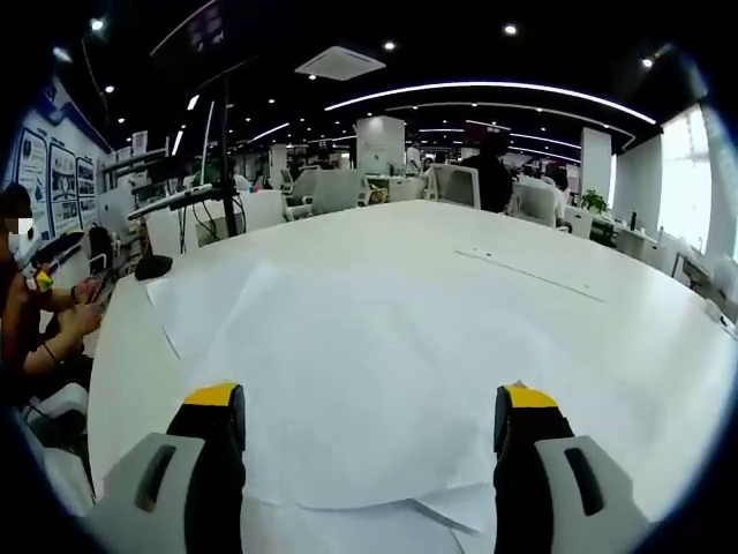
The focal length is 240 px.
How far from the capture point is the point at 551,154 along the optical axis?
384.8cm

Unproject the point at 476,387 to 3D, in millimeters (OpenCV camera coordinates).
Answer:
(78, 78, 153)

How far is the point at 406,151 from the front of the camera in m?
4.73

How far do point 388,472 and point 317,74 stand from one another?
404.5 cm

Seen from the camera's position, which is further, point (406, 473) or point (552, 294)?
point (552, 294)

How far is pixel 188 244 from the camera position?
131.7cm

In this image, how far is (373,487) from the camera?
9.2 centimetres

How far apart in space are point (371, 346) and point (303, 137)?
5.65 m

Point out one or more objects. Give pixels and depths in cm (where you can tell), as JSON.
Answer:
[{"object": "paper", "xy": [346, 347], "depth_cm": 19.7}, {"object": "mouse", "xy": [151, 267]}]

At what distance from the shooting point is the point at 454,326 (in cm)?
22.1

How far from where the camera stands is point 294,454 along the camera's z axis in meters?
0.11

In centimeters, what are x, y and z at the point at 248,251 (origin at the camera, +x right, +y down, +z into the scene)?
(-23.5, -5.6, 42.8)

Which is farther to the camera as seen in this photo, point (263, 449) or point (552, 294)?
point (552, 294)

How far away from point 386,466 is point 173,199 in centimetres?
72.0

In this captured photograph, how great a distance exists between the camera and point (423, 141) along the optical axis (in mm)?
4720

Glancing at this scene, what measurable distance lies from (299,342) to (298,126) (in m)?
5.72

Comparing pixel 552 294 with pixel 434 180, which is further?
pixel 434 180

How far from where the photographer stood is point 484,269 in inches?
13.60
